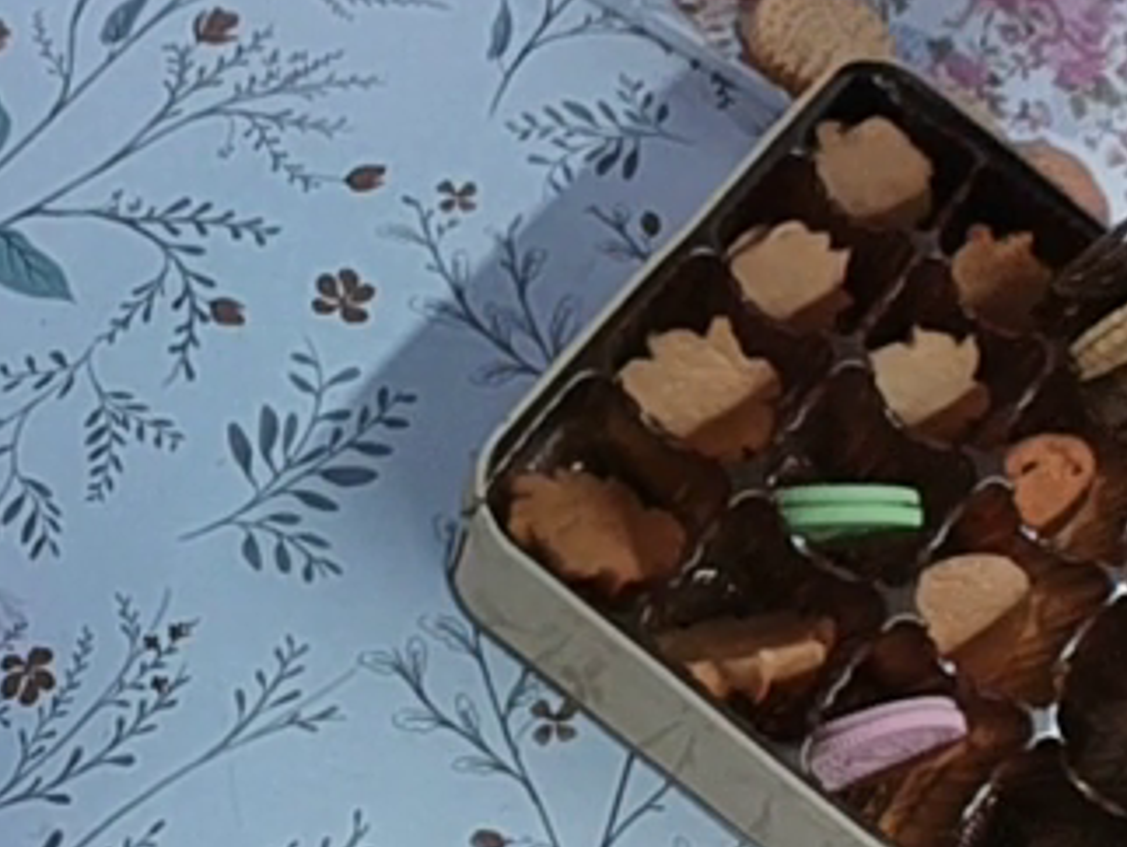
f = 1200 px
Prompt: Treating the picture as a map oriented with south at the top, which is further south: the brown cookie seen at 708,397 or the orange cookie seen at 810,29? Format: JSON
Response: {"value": "the orange cookie"}

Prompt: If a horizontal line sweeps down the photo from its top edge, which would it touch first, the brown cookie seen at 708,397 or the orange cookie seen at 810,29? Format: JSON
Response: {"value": "the orange cookie"}

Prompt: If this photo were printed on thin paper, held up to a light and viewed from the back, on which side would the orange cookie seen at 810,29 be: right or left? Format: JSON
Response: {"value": "left"}

